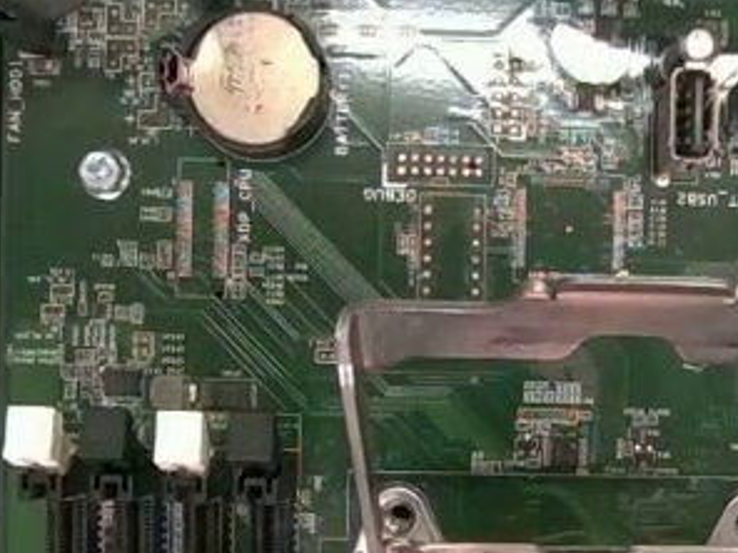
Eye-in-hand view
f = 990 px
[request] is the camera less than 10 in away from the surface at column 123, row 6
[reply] yep
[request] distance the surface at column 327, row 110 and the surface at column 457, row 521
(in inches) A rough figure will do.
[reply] Best guess: 3 in.
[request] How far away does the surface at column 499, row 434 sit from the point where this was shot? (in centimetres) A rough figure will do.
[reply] Close to 16 cm.
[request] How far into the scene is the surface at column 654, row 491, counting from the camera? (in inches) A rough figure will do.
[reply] Estimated at 6 in.
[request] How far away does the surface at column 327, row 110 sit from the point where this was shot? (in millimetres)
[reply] 164 mm, roughly.
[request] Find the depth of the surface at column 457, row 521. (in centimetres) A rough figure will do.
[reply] Looks like 15 cm.
